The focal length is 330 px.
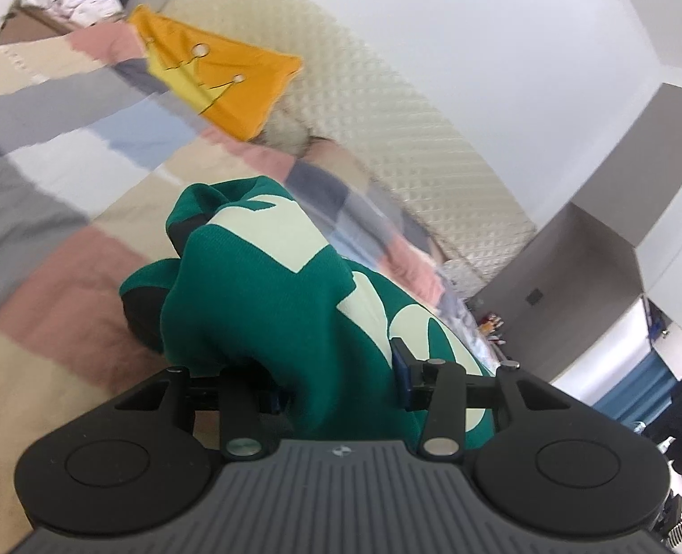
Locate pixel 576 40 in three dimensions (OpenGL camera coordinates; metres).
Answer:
(1.078, 1.080, -0.950)

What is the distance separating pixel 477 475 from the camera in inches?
1.98

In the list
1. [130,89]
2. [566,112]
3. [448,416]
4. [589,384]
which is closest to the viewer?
[448,416]

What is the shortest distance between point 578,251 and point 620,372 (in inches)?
33.40

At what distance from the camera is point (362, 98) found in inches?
41.52

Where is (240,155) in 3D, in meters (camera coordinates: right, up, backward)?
(-0.239, 0.288, -0.741)

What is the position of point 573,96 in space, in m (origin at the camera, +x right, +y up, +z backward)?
(1.079, 0.835, -1.115)

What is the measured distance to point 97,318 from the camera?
0.242 meters

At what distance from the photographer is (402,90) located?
1.059m

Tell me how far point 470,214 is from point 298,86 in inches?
32.91

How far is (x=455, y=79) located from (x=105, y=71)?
1.187 metres

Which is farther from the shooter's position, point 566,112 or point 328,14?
point 566,112

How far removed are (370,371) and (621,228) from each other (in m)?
1.478

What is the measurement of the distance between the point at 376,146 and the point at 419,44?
1.498 ft

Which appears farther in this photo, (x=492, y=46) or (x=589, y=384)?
(x=589, y=384)

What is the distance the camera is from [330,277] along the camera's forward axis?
0.117 metres

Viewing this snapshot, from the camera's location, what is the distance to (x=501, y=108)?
1.163 metres

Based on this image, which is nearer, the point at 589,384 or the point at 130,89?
the point at 130,89

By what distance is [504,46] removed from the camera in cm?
102.0

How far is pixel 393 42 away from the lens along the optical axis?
3.313 feet

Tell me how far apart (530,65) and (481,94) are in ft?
0.995

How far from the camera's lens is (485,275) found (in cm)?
146.0

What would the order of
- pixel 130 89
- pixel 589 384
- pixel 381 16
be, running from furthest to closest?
1. pixel 589 384
2. pixel 381 16
3. pixel 130 89
